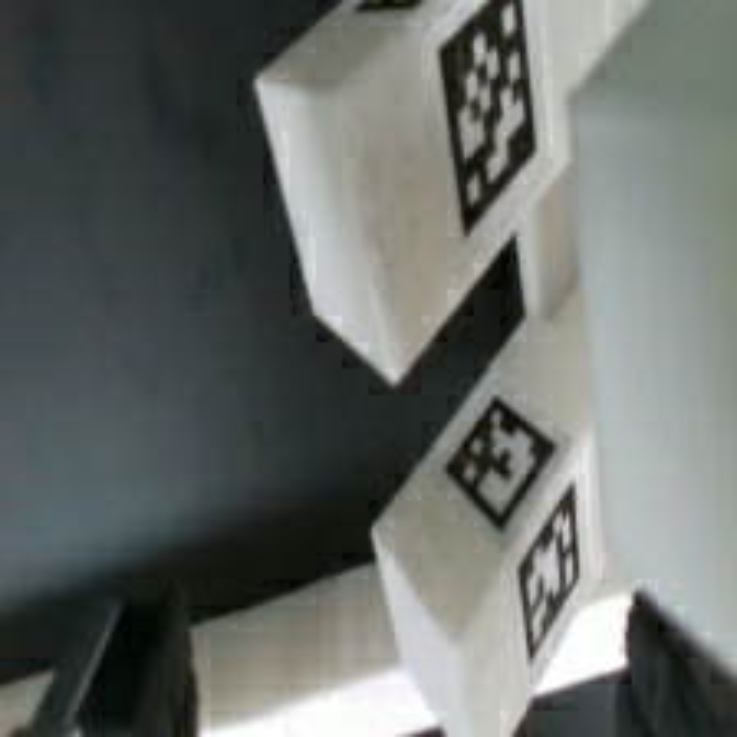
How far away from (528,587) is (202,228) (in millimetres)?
110

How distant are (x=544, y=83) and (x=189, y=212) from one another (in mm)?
104

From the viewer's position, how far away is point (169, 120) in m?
0.15

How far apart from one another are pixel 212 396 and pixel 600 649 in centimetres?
14.0

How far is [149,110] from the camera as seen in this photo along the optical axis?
0.15m

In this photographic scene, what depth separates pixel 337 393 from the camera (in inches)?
7.05

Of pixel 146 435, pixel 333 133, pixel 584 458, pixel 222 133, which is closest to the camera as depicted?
pixel 333 133

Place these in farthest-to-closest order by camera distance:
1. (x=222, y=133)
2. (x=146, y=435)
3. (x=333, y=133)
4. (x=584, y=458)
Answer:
(x=146, y=435)
(x=222, y=133)
(x=584, y=458)
(x=333, y=133)

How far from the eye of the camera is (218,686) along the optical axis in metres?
0.19

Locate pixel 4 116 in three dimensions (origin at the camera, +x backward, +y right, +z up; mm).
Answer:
(-147, -104, 39)

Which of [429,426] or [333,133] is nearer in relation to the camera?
[333,133]

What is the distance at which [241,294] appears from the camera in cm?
16.7

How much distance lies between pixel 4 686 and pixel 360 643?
0.487 ft

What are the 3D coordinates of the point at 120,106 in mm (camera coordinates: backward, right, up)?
(-148, -72, 41)

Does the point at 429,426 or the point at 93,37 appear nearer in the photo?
the point at 93,37

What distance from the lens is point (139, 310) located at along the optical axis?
0.17m

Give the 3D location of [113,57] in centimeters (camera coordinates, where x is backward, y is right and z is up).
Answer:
(-14.4, -7.2, 4.7)

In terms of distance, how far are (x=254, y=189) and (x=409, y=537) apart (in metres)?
0.07

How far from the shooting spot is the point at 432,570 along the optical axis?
0.403 ft

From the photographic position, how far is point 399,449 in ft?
0.61

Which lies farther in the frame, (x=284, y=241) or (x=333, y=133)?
(x=284, y=241)

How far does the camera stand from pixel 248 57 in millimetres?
146

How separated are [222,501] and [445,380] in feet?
0.28
